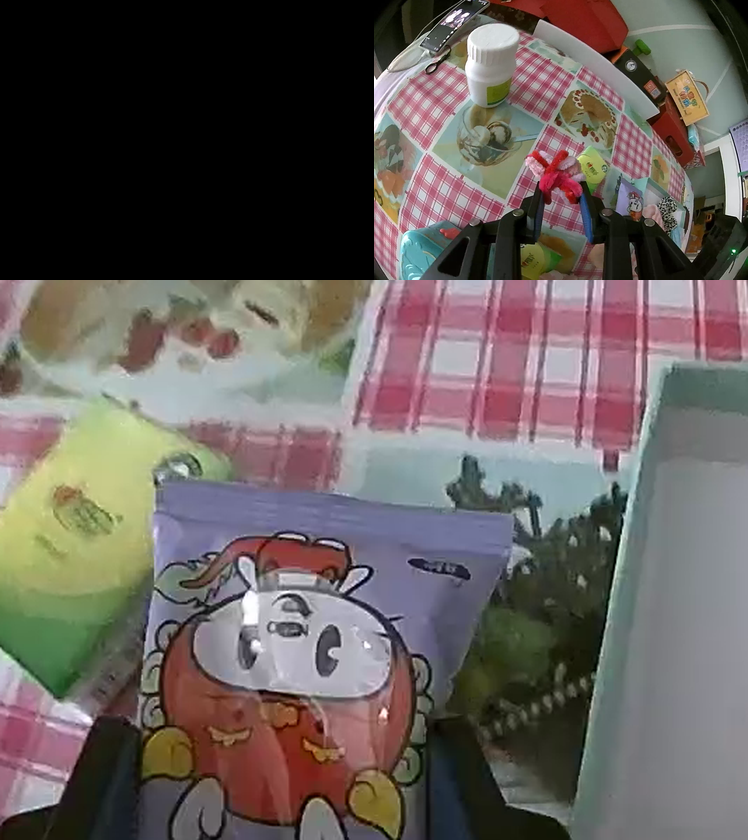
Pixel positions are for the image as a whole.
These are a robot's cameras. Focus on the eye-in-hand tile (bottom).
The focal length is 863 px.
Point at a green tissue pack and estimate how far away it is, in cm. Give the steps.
Location: (74, 564)
Endpoints: (11, 659), (190, 439)
Size in the image = √((190 - 11)² + (659 - 439)²) = 284 px
Actual size ≈ 6.1 cm
Distance = focal length · actual size / size in the image = 863 · 6.1 / 284 = 18.5 cm
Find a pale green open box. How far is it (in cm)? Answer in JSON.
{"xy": [618, 648], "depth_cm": 14.3}
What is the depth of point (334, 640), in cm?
12.0
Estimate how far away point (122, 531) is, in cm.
18.0
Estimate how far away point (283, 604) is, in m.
0.123
